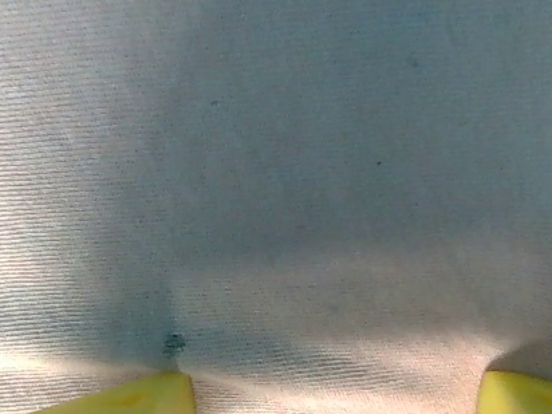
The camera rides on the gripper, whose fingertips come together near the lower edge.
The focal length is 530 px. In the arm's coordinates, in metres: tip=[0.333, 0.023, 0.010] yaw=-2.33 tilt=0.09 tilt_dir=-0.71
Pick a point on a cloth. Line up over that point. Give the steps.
Cloth: pixel (328, 146)
Where the gripper would land: (336, 397)
Gap right in the picture ≈ 0.000 m
Gap up in the picture ≈ 0.047 m
Picture right, in the arm's axes = (cos(yaw), sin(yaw)) = (cos(-2.33), sin(-2.33)) = (-0.688, -0.725)
Picture up, in the arm's axes = (-sin(yaw), cos(yaw)) = (0.725, -0.688)
Move = gap right × picture right + gap up × picture up = 0.000 × (-0.688, -0.725) + 0.047 × (0.725, -0.688) = (0.034, -0.032) m
Goal = tip + move = (0.333, 0.023) + (0.034, -0.032) = (0.367, -0.009) m
Distance to move = √(0.034² + (-0.032)²) = 0.047 m
Lined up to begin with (within 0.02 m)? 0.047 ≥ 0.02, so no
